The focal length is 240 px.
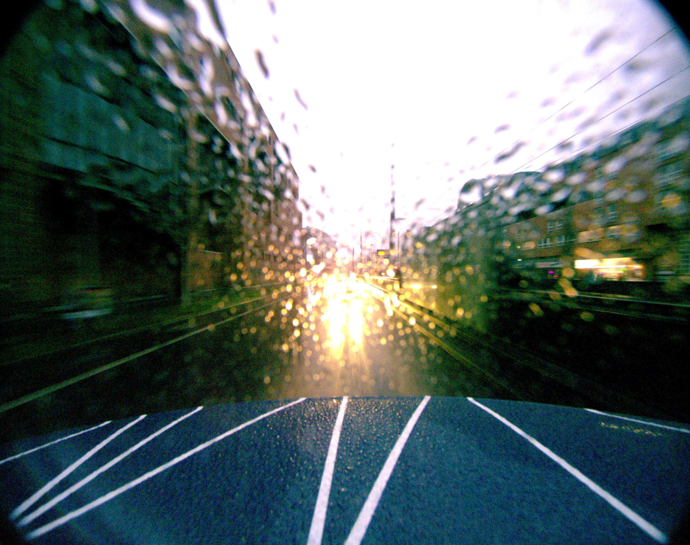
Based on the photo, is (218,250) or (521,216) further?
(218,250)

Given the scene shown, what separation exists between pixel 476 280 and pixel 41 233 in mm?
14155

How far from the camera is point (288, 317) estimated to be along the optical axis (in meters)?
9.56

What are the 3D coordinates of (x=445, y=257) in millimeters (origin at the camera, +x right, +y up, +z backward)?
(2717, 470, -6632)

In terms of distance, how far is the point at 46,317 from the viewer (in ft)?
28.8

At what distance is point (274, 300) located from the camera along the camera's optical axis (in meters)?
32.8

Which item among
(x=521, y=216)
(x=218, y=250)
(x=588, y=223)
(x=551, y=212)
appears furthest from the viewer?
(x=588, y=223)

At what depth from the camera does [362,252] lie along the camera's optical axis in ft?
149

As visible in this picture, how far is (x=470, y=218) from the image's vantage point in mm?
68317

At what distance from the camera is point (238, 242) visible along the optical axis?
23.9m

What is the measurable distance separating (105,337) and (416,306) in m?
9.59

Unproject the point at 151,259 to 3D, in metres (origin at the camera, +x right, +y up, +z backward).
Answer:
(-11.22, 0.92, -13.91)

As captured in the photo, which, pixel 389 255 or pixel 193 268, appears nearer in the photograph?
pixel 193 268

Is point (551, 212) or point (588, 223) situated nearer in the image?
point (551, 212)

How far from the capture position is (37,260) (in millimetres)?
8080

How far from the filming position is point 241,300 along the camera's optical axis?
1548 cm

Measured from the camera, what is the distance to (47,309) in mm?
9169

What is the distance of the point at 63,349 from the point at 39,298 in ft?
14.8

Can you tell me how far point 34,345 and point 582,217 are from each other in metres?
52.4

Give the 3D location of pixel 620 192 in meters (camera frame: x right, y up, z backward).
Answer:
(34.47, 10.41, -30.44)

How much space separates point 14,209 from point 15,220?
1.13ft

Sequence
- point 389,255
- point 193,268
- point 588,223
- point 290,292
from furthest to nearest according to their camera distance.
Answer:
point 588,223 → point 290,292 → point 389,255 → point 193,268

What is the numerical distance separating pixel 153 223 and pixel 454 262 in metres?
11.8
